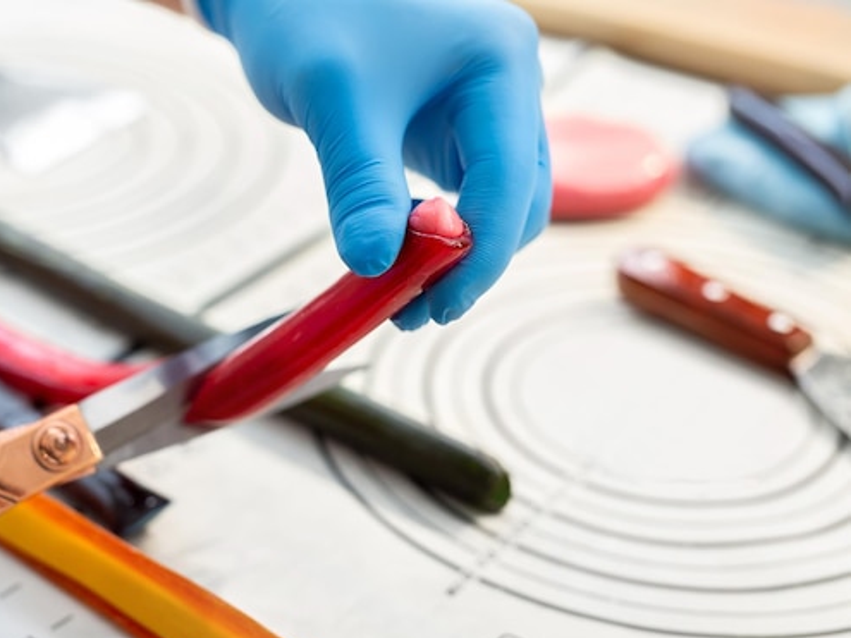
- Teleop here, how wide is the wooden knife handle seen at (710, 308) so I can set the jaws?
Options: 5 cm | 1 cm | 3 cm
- 3 cm
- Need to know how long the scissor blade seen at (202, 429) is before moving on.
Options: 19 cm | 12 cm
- 12 cm
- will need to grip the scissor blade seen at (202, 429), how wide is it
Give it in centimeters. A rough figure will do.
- 2 cm
